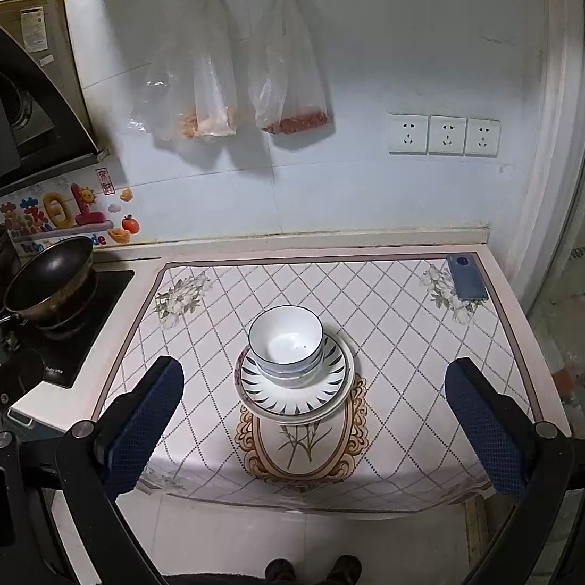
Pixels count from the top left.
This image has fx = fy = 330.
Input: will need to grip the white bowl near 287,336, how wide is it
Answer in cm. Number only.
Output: 11.6
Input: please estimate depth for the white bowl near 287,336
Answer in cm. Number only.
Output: 53.4
